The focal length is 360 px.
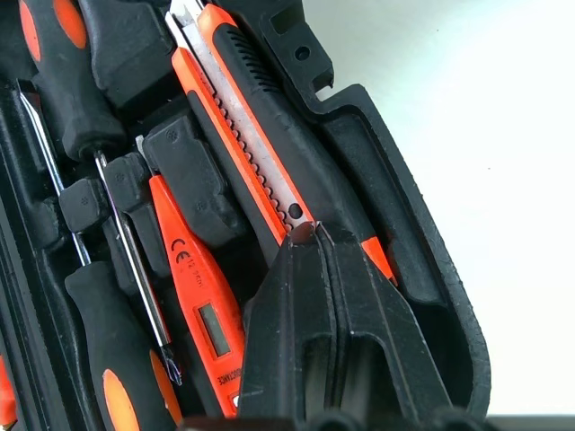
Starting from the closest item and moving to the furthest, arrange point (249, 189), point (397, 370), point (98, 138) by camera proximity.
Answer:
point (397, 370) → point (249, 189) → point (98, 138)

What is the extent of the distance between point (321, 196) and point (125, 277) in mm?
76

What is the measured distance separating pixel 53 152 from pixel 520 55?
17.9cm

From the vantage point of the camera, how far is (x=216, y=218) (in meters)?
0.115

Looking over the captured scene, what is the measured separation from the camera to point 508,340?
0.116 metres

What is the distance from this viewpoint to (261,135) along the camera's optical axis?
107 mm

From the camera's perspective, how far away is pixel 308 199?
10.2 cm

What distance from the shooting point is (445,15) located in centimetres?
13.1

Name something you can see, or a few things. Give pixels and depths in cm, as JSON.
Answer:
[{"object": "slim orange tester screwdriver", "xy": [193, 278], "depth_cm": 11.3}]

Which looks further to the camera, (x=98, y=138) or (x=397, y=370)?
(x=98, y=138)

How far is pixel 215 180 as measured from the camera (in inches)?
4.56

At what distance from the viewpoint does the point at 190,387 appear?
0.402 feet

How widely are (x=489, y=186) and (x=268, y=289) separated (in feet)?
0.305

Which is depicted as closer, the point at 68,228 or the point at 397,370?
the point at 397,370

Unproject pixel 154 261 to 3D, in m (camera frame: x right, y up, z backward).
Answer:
(-0.046, -0.015, -0.123)

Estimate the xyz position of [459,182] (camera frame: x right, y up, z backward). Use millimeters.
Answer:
(60, 12, -124)

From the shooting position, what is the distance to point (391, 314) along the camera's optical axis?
0.064m

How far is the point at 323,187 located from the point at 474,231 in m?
0.060
